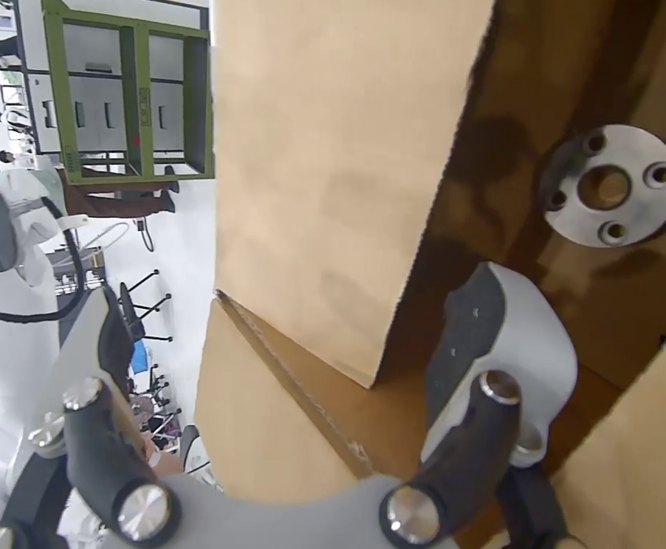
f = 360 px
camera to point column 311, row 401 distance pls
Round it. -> 16 centimetres, roughly.
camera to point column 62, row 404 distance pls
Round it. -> 7 centimetres, roughly.
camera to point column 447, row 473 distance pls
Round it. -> 6 centimetres, roughly.
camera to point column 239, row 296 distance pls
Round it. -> 21 centimetres, roughly.
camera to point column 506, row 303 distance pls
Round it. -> 8 centimetres, roughly.
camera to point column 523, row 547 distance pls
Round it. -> 7 centimetres, roughly.
